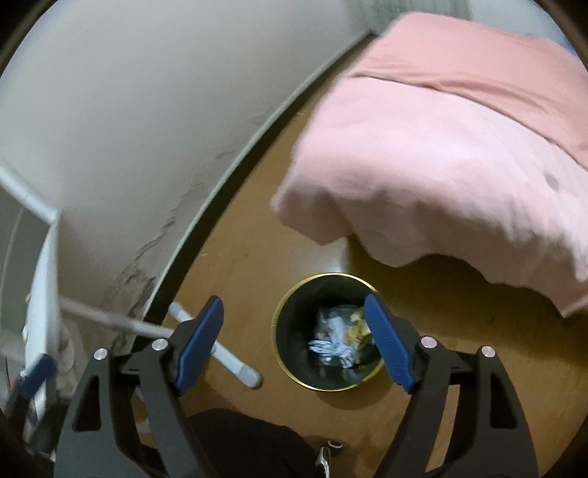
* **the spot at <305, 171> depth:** 0.360 metres.
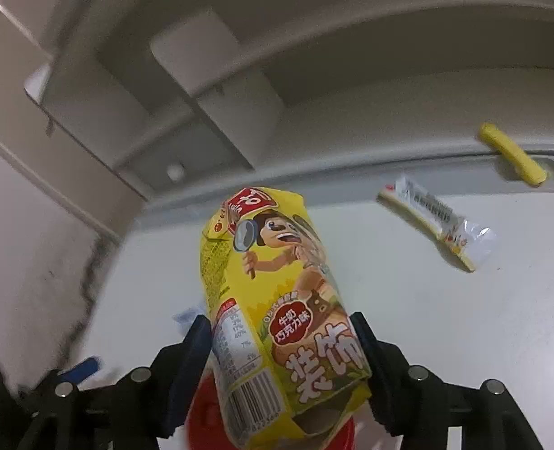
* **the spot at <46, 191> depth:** 1.055 metres.
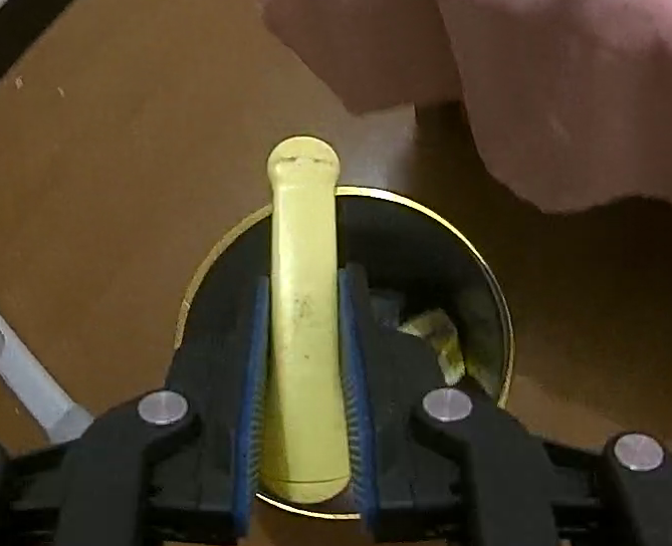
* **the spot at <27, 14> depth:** 0.806 metres.
